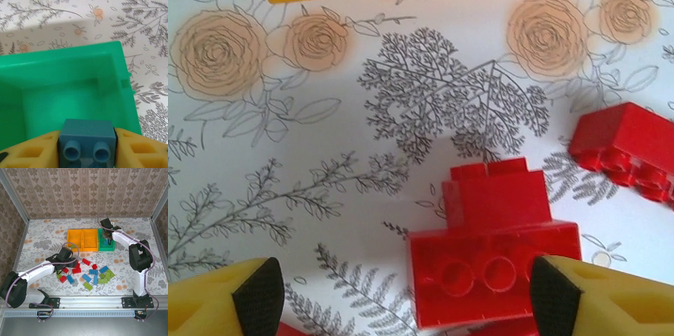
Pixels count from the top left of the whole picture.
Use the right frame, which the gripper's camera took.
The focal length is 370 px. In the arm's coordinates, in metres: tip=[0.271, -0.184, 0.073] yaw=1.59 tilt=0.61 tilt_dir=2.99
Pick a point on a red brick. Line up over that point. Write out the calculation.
Red brick: pixel (494, 271)
Going straight down, the gripper lands at: (388, 244)
Offset right in the picture ≈ 0.038 m
Offset up in the picture ≈ -0.008 m
Picture right, in the arm's axes = (cos(yaw), sin(yaw)) = (cos(1.59), sin(1.59)) = (-0.019, 1.000)
Picture up, in the arm's axes = (-sin(yaw), cos(yaw)) = (-1.000, -0.019)
Move = offset right × picture right + offset up × picture up = 0.038 × (-0.019, 1.000) + (-0.008) × (-1.000, -0.019) = (0.007, 0.038) m
Goal = tip + move = (0.271, -0.184) + (0.007, 0.038) = (0.278, -0.146) m
Distance to move = √(0.007² + 0.038²) = 0.039 m
Lined up already (within 0.02 m)? 0.039 ≥ 0.02, so no
